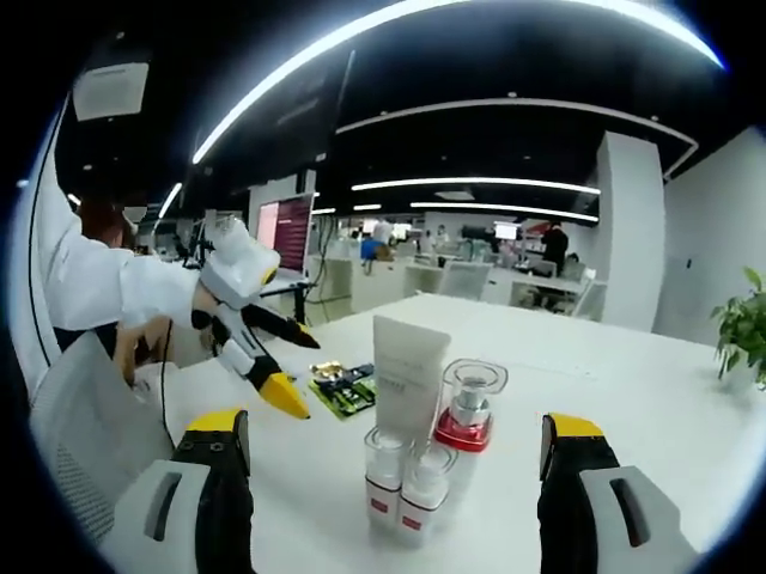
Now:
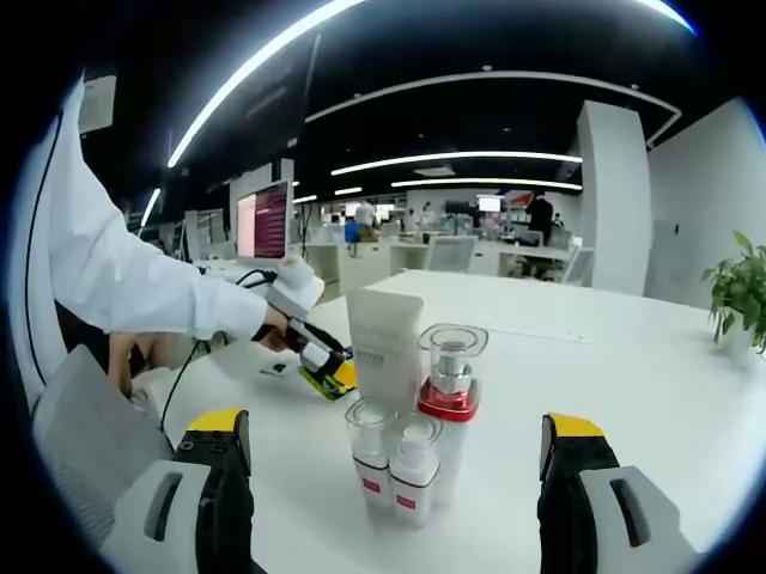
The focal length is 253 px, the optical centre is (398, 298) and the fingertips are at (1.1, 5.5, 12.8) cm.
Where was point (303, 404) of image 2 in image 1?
[311, 418]
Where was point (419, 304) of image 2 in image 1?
[446, 340]
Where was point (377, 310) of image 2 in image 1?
[404, 342]
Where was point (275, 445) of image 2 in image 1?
[281, 455]
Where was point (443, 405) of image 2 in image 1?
[458, 436]
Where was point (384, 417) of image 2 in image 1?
[403, 444]
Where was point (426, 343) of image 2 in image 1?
[449, 378]
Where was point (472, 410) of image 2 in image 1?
[485, 442]
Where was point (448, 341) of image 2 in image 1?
[469, 376]
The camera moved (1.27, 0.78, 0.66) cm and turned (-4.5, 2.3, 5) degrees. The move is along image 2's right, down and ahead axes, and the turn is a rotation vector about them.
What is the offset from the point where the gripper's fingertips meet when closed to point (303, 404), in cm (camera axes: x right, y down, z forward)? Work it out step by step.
In image 1: (311, 418)
Lens distortion: too large to triangulate
Depth ~ 31.5 cm
Right of the camera ~ -13.4 cm
Down from the camera ~ 14.9 cm
From the fingertips = (right, down, depth) - fingertips = (-13.4, 14.9, 31.5) - (1.1, 5.5, 12.8) = (-14.5, 9.4, 18.7) cm
Would closing now pinch that exact spot? no
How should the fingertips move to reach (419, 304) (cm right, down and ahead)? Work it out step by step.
In image 1: (446, 340)
Lens distortion: small
Corrected for the turn = (446, 340) rotated by (4.5, -2.3, -5) degrees = (438, 316)
Parallax in x = 438 - 419 = 19 px
Pixels from centre = 438 - 398 = 40 px
Depth = (focal length * move right - pixels from centre * move ahead) / parallax = (253 * 1.27 - 40 * 0.66) / 19 = (321.31 - 26.4) / 19 = 294.91 / 19 = 15.5 cm
Right of the camera = (x - centre x) * depth / focal length = (419 - 398) * 15.5 / 253 = 1.3 cm
Down from the camera = (y - centre y) * depth / focal length = (304 - 298) * 15.5 / 253 = 0.4 cm
From the fingertips = (right, down, depth) - fingertips = (1.3, 0.4, 15.5) - (1.1, 5.5, 12.8) = (0.2, -5.1, 2.7) cm
Would closing now pinch that exact spot? no
